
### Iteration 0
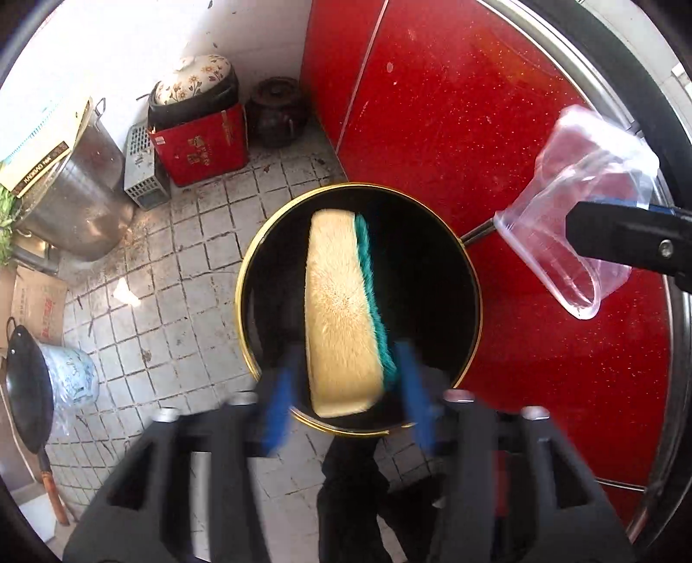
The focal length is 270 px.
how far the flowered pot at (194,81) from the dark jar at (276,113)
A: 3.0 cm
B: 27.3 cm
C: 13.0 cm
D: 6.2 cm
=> B: 27.3 cm
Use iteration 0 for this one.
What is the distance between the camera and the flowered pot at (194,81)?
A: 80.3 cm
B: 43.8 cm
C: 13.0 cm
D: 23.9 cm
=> B: 43.8 cm

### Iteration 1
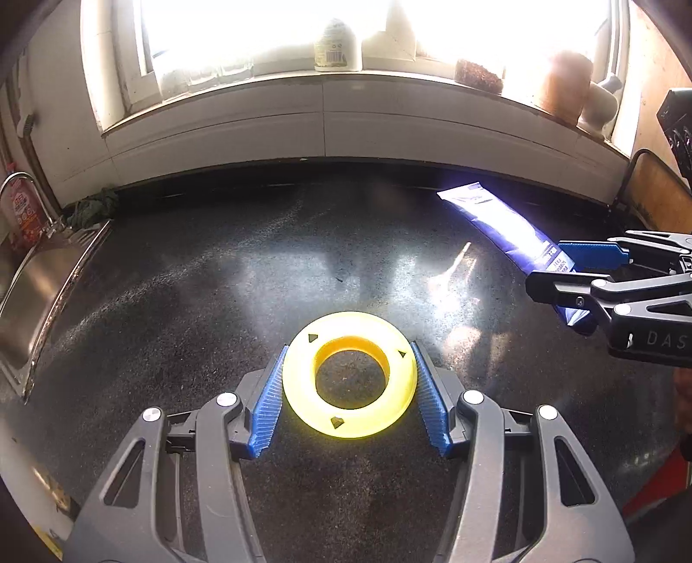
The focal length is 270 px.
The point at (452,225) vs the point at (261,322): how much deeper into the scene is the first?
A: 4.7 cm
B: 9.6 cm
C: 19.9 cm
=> B: 9.6 cm
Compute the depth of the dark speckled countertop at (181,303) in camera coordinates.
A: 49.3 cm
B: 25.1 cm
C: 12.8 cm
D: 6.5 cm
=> B: 25.1 cm
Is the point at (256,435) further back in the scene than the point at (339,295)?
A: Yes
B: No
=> B: No
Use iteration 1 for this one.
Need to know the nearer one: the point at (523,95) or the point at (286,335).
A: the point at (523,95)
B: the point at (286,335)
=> B: the point at (286,335)
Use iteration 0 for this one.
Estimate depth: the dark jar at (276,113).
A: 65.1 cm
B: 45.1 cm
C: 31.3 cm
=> A: 65.1 cm
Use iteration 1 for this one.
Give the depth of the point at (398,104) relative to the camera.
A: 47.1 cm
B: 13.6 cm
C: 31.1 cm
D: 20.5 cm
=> C: 31.1 cm
